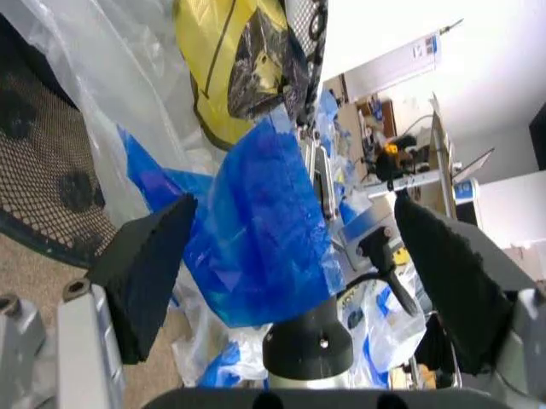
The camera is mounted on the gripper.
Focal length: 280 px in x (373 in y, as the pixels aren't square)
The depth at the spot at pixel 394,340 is 0.76 m.
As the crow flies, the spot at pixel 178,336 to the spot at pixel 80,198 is 0.32 m.
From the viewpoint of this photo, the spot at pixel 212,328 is 0.64 m away.
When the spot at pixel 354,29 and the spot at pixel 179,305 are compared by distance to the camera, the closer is the spot at pixel 354,29.
